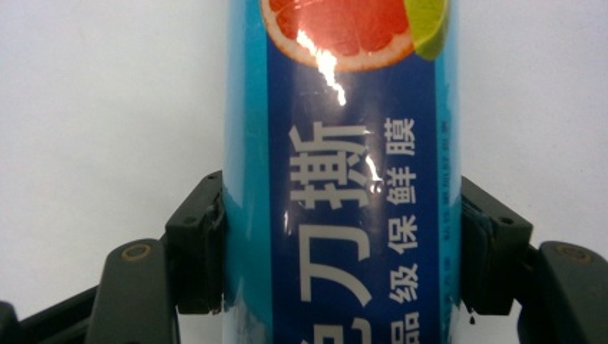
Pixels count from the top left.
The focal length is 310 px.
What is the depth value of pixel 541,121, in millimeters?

115mm

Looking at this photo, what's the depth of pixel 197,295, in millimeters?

69mm

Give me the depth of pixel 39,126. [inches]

5.0in

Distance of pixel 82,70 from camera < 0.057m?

no

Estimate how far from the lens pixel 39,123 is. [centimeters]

12.8cm

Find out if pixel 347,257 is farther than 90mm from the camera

no

